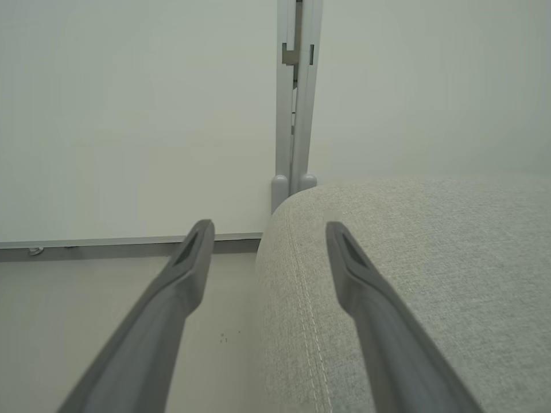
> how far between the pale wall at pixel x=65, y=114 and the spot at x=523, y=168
105cm
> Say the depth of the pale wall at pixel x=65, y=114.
54cm
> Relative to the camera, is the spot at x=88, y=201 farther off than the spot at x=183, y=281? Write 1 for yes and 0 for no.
1
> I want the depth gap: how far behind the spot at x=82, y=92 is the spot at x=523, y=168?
19cm
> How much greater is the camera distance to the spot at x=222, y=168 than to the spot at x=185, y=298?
55cm
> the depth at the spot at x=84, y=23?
47cm
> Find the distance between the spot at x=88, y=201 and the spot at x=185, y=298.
69cm
